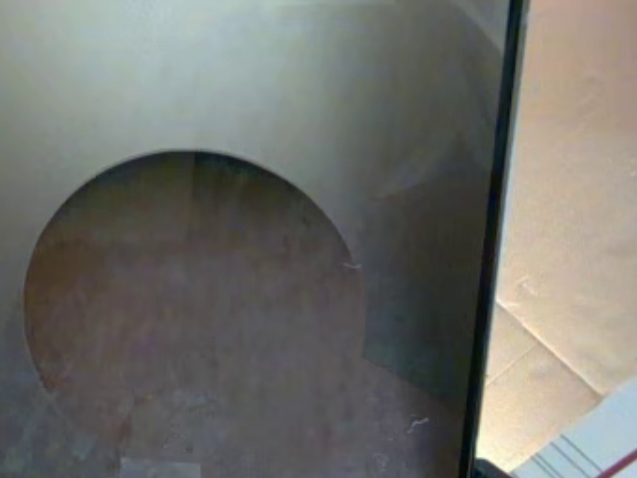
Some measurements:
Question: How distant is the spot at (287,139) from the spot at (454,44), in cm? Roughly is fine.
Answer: 2cm

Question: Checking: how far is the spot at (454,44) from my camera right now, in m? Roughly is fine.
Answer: 0.08m

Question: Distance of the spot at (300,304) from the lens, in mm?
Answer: 84mm

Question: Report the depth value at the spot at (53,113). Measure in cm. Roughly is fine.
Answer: 7cm

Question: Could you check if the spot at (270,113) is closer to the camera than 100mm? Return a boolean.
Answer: true

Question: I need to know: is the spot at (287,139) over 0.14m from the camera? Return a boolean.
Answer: false

